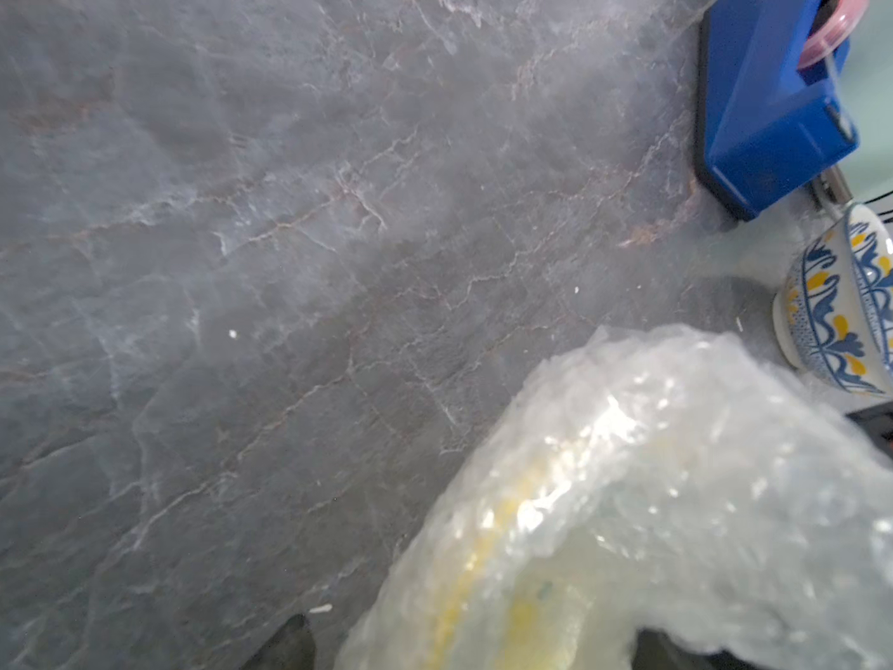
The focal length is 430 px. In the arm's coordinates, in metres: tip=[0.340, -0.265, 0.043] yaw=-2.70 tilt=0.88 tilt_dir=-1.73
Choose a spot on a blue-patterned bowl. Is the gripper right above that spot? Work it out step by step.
Blue-patterned bowl: at (840, 299)
Going straight down, the gripper lands at: (400, 592)
Gap right in the picture ≈ 0.239 m
Gap up in the picture ≈ 0.122 m
Picture right, in the arm's axes = (cos(yaw), sin(yaw)) = (cos(-2.70), sin(-2.70)) = (-0.904, -0.427)
Picture up, in the arm's axes = (-sin(yaw), cos(yaw)) = (0.427, -0.904)
Move = gap right × picture right + gap up × picture up = 0.239 × (-0.904, -0.427) + 0.122 × (0.427, -0.904) = (-0.164, -0.212) m
Goal = tip + move = (0.340, -0.265) + (-0.164, -0.212) = (0.176, -0.477) m
Length of the move = √((-0.164)² + (-0.212)²) = 0.268 m
Lined up (within 0.02 m)? 0.268 ≥ 0.02, so no
